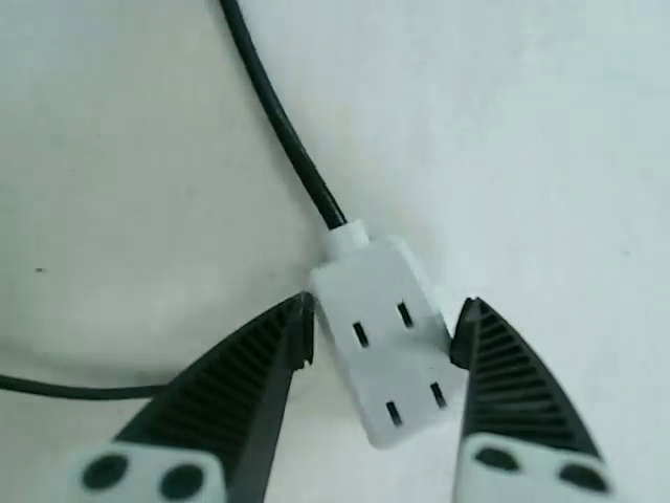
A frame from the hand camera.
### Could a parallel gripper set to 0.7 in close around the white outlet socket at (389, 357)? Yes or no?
No

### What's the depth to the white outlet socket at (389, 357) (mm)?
About 124 mm

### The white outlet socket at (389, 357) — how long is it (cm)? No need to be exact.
About 6 cm

